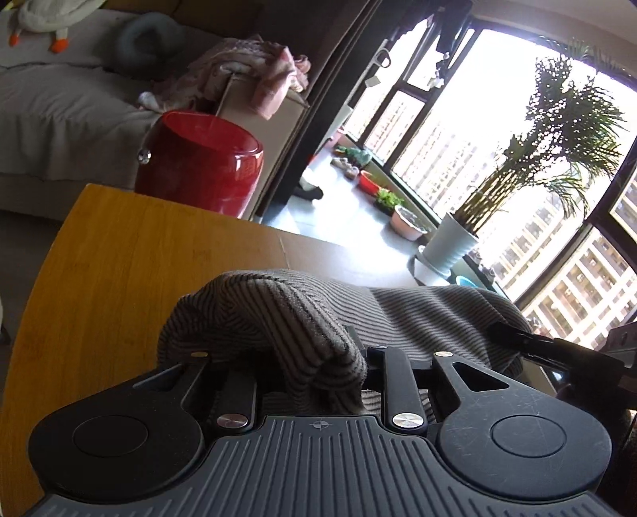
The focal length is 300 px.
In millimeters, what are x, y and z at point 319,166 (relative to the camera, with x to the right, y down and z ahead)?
(7, -907, 2712)

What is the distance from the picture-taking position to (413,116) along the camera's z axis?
9.395 feet

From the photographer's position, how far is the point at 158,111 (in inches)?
27.29

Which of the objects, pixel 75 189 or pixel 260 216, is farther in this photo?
pixel 260 216

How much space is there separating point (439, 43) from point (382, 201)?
1.621 m

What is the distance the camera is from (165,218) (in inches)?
12.35

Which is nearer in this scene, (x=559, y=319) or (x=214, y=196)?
(x=214, y=196)

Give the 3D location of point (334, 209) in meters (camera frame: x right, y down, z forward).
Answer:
(0.106, -0.372, 2.076)

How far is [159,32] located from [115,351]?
50.33 inches

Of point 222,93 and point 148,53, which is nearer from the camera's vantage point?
point 222,93

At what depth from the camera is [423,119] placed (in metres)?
2.722

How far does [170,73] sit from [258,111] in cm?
66.9

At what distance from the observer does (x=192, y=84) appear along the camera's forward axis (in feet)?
2.314

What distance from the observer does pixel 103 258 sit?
22.8 cm

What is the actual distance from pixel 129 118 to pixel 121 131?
49mm

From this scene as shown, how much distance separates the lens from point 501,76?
194.2 cm

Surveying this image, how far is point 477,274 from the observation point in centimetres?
203.0

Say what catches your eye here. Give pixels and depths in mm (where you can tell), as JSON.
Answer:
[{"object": "wooden table", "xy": [120, 271], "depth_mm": 230}, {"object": "striped garment", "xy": [418, 314]}]
